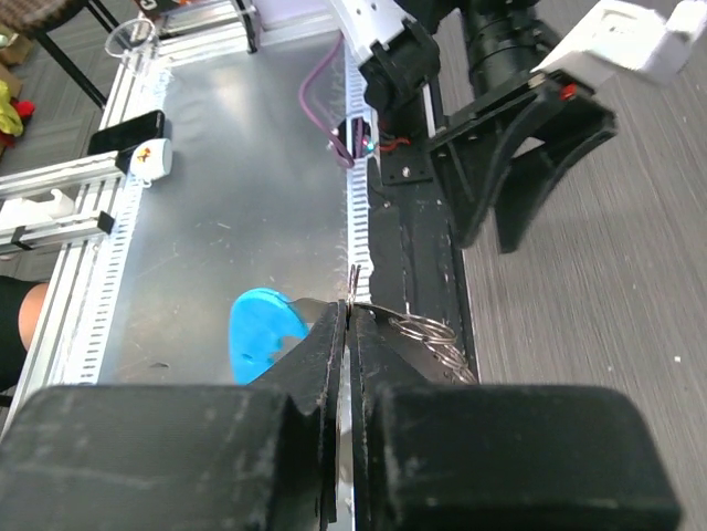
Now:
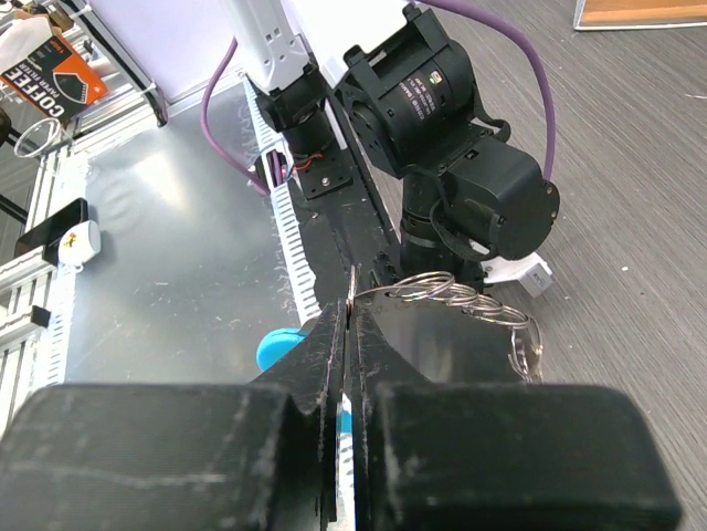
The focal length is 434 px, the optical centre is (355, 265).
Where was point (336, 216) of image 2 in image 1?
[408, 211]
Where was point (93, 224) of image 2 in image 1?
[168, 143]
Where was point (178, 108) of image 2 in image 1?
[272, 38]
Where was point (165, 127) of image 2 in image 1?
[254, 55]
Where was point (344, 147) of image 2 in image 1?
[432, 141]
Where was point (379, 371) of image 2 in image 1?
on the gripper
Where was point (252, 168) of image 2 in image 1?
[335, 131]
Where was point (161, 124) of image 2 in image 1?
[252, 51]
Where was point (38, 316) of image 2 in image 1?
[103, 222]
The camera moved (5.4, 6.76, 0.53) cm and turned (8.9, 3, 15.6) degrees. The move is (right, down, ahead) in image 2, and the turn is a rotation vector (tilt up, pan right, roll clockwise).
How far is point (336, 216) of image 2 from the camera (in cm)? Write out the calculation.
Match in image 1: (408, 211)
Lens distortion: small
Corrected for the turn = (408, 211) rotated by (-8.9, -3, -15.6) degrees = (378, 269)
Parallax in y = 269 - 216 = 53 px
Pixels from centre = 269 - 265 = 4 px
Depth = (focal length * move down - pixels from centre * move ahead) / parallax = (434 * 6.76 - 4 * 0.53) / 53 = (2933.84 - 2.12) / 53 = 2931.72 / 53 = 55.3 cm
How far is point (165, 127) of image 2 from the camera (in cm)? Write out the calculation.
Match in image 1: (254, 55)
Lens distortion: small
Corrected for the turn = (254, 55) rotated by (-8.9, -3, -15.6) degrees = (194, 165)
Parallax in y = 165 - 127 = 38 px
Pixels from centre = 165 - 265 = -100 px
Depth = (focal length * move down - pixels from centre * move ahead) / parallax = (434 * 6.76 - (-100) * 0.53) / 38 = (2933.84 - (-53)) / 38 = 2986.84 / 38 = 78.6 cm
